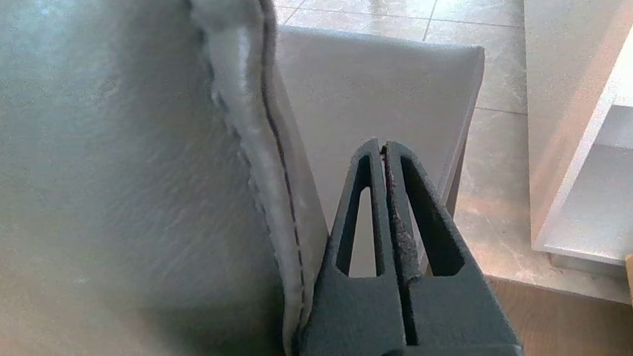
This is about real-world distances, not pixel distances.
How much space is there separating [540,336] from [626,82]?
1.684ft

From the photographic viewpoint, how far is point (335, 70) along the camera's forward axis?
1.304 feet

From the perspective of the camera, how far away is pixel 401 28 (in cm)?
167.5

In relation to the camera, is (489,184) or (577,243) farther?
(489,184)

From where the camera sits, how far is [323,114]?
35.9cm

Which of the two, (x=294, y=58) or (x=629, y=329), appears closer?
(x=294, y=58)

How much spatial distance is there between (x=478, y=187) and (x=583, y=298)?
0.35 metres

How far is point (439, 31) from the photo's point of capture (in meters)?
1.63

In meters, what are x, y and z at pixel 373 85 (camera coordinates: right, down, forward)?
(0.054, -0.086, 0.379)

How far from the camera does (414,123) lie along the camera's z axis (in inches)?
13.53

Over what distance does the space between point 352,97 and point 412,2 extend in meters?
1.70

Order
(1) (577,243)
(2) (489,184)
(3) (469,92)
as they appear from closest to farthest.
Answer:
(3) (469,92) → (1) (577,243) → (2) (489,184)

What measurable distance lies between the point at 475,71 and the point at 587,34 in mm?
429

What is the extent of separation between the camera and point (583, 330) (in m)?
0.76

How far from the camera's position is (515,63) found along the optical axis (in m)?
1.41

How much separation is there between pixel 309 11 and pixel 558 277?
1.52 m

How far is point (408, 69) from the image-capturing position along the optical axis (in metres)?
0.39

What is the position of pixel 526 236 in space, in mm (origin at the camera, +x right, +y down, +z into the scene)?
(484, 134, 913)

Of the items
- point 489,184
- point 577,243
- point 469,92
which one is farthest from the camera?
point 489,184

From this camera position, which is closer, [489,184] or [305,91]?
[305,91]

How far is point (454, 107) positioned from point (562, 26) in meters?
0.73

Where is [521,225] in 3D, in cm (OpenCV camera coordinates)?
(48.3, 11.2, 93.4)

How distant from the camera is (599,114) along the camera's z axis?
52.6 cm
